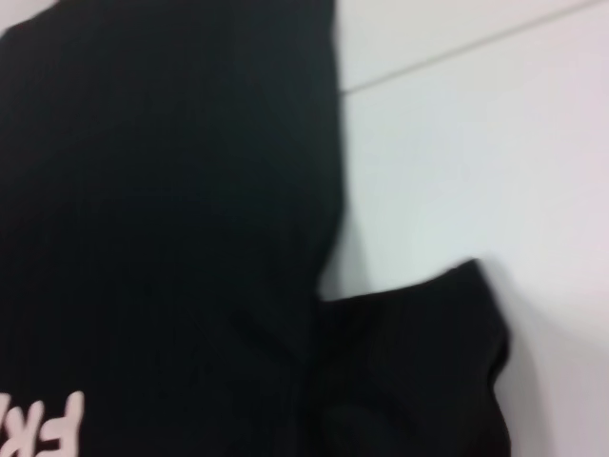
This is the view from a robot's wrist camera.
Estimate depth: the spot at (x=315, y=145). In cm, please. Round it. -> 37 centimetres
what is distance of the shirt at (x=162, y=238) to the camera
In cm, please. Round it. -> 40 centimetres
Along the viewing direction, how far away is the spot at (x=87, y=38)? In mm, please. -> 597 millimetres
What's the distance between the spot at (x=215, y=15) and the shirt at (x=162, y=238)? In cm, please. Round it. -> 21 centimetres
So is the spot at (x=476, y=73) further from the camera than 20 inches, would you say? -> nope
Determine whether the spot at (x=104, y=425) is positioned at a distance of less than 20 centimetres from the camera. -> nope
